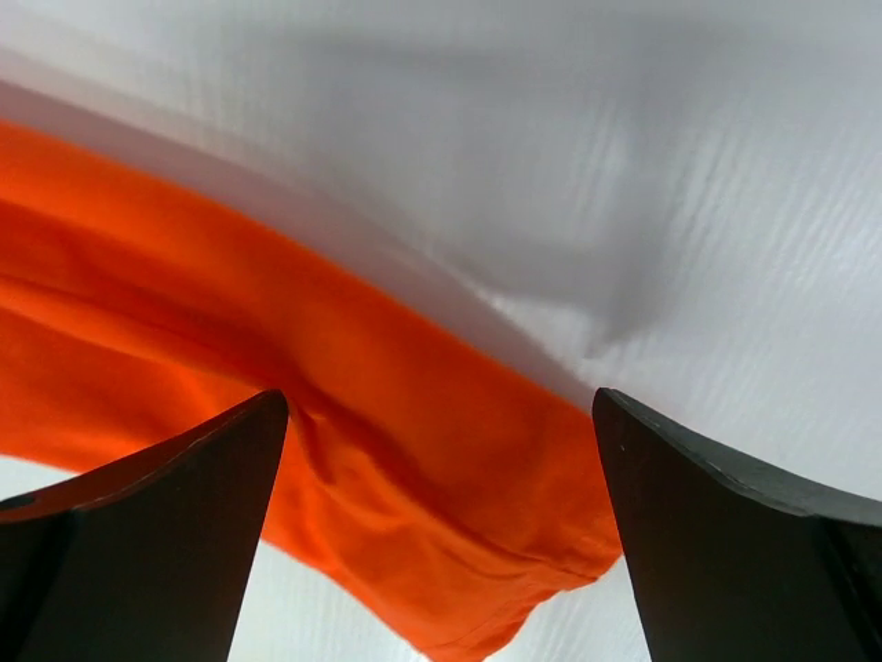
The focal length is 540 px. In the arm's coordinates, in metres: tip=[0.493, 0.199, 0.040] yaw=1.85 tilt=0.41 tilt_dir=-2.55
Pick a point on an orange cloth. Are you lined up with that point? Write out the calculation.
Orange cloth: at (438, 486)
Spot straight below the gripper: (440, 391)
Offset right in the picture ≈ 0.000 m
Offset up in the picture ≈ -0.029 m
Picture right, in the arm's axes = (cos(yaw), sin(yaw)) = (cos(1.85), sin(1.85)) = (-0.276, 0.961)
Picture up, in the arm's axes = (-sin(yaw), cos(yaw)) = (-0.961, -0.276)
Move = offset right × picture right + offset up × picture up = 0.000 × (-0.276, 0.961) + (-0.029) × (-0.961, -0.276) = (0.028, 0.008) m
Target = tip + move = (0.493, 0.199) + (0.028, 0.008) = (0.521, 0.207) m
Length of the move = √(0.028² + 0.008²) = 0.029 m
Lined up (within 0.02 m)? 0.029 ≥ 0.02, so no
